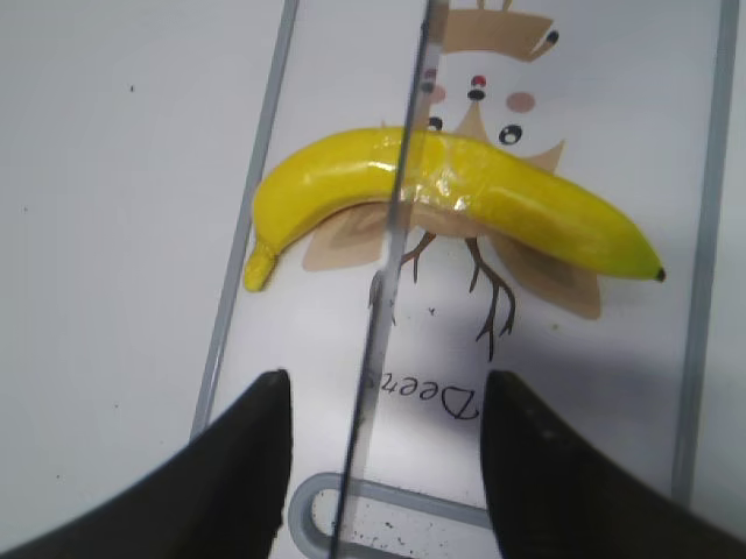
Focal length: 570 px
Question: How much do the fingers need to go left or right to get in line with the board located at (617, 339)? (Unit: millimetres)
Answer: right 97 mm

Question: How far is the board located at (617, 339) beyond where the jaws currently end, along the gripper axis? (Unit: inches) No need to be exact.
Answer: 4 in

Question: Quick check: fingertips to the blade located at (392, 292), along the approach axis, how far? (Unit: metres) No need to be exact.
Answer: 0.13 m

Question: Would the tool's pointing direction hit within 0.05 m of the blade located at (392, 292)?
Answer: yep

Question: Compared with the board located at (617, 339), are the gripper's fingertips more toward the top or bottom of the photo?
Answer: bottom

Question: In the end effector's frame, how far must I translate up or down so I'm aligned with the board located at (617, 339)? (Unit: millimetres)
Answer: down 41 mm

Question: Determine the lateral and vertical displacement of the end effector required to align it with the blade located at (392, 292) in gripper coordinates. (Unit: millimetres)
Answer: right 4 mm and down 30 mm

